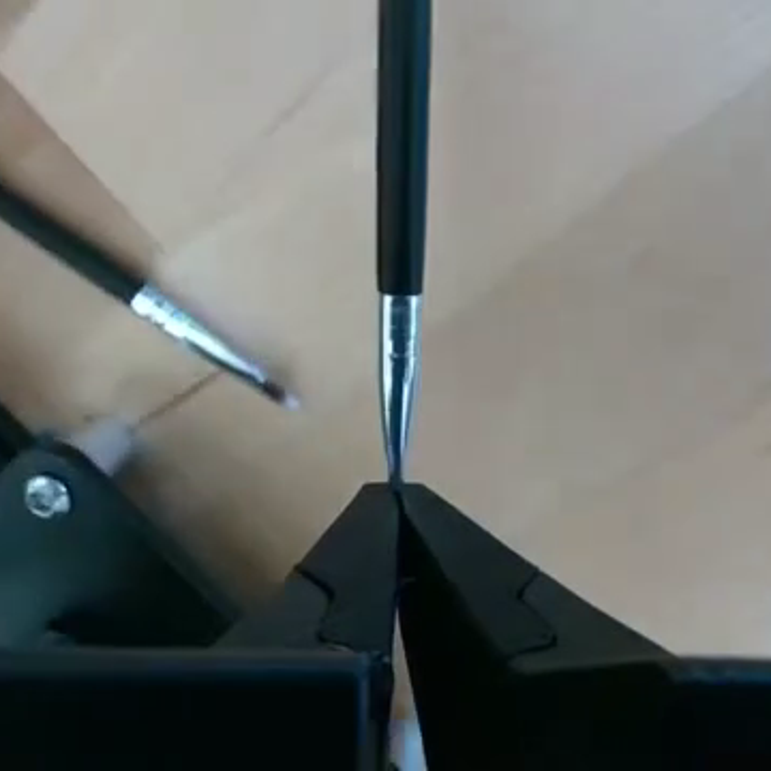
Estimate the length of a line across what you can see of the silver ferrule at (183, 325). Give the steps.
Physical size ≈ 3.2 cm
Edge pixels: (135, 294), (266, 381)
Size in the image = sqrt((266 - 135)^2 + (381 - 294)^2) = 157 px
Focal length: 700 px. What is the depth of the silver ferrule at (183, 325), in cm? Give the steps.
Distance from the camera = focal length * physical size / size in the image = 700 * 3.2 / 157 = 14.3 cm
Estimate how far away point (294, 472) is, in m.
0.15
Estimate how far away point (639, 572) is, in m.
0.15
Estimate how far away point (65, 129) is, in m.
0.14
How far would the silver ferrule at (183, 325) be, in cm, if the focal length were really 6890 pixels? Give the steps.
Distance from the camera = focal length * physical size / size in the image = 6890 * 3.2 / 157 = 140.4 cm
